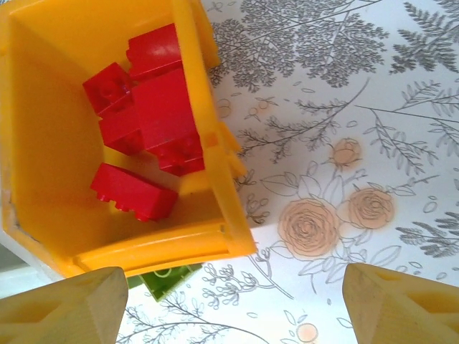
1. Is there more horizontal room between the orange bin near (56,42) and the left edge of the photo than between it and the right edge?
no
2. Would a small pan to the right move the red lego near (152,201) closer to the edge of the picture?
yes
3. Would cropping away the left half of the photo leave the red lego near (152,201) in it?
no
